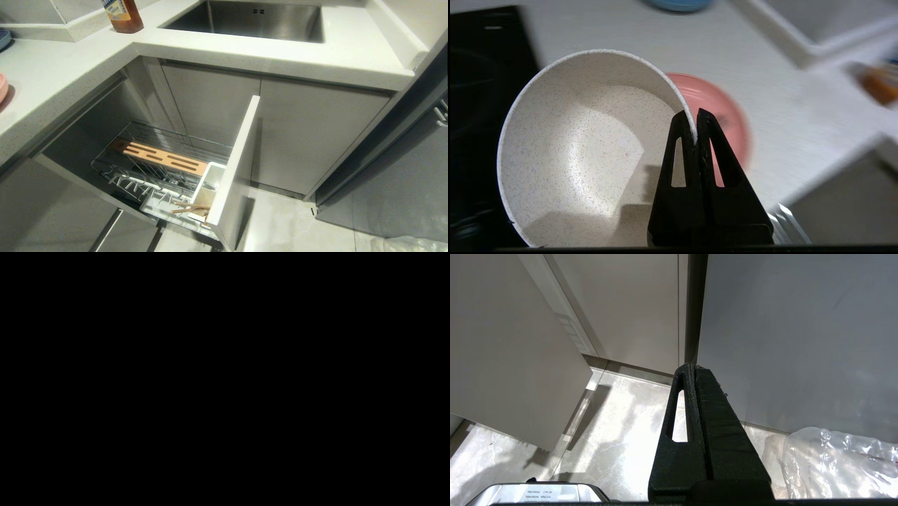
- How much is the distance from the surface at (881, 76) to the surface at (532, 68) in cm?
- ~58.6 centimetres
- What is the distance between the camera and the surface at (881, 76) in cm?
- Roughly 39.0 centimetres from the viewpoint.
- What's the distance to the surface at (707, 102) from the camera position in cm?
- I'd say 35.1 centimetres.
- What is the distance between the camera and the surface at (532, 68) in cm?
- Close to 36.2 centimetres.
